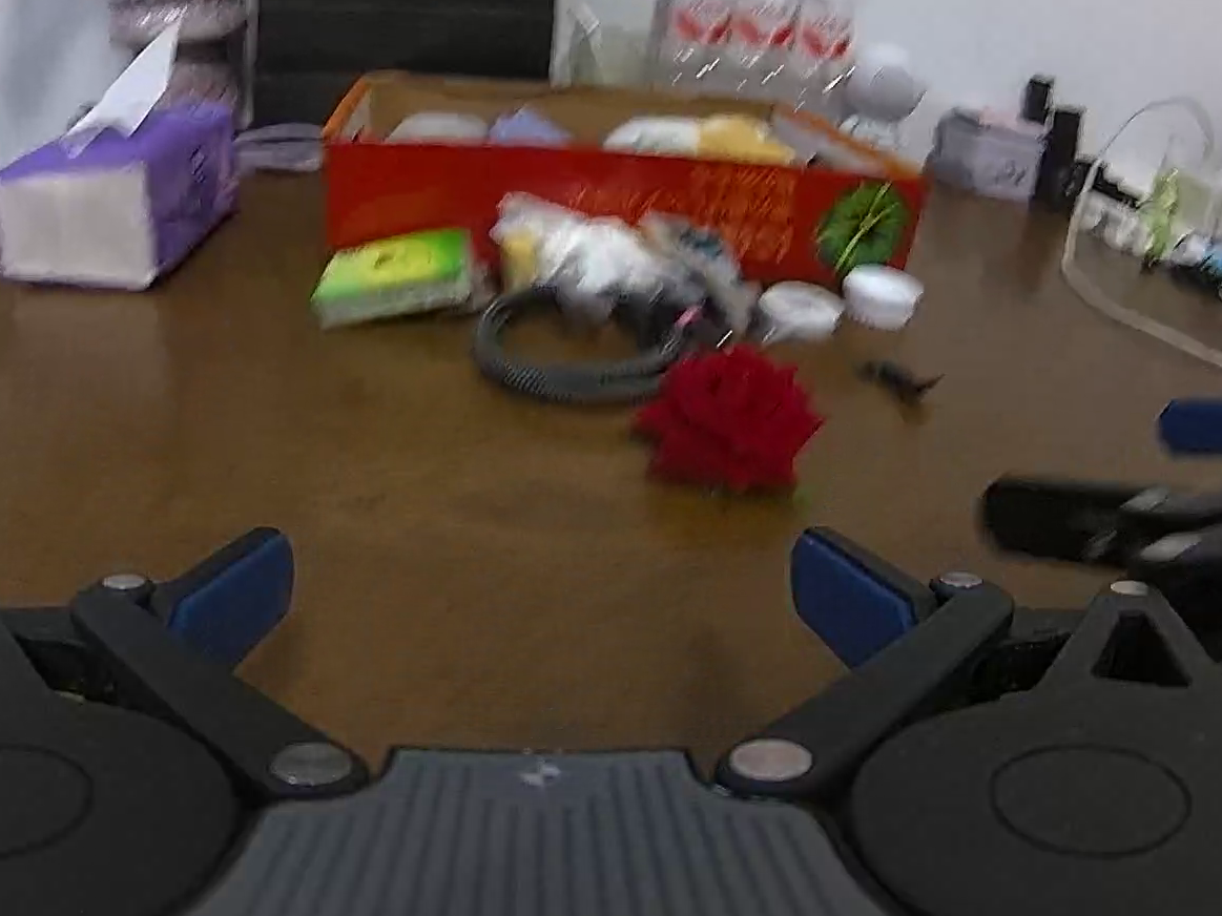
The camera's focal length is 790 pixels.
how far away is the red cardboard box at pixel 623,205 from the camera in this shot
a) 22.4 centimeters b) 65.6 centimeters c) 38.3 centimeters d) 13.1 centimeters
c
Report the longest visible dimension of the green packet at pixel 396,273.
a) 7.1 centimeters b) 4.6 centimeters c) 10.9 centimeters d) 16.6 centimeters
a
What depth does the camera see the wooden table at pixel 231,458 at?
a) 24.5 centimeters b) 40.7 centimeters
a
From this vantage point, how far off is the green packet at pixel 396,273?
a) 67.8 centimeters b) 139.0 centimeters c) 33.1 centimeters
c
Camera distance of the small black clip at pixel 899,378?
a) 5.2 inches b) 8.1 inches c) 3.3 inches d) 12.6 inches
d
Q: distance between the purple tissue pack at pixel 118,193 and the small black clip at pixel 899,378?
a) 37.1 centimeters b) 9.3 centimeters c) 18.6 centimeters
a
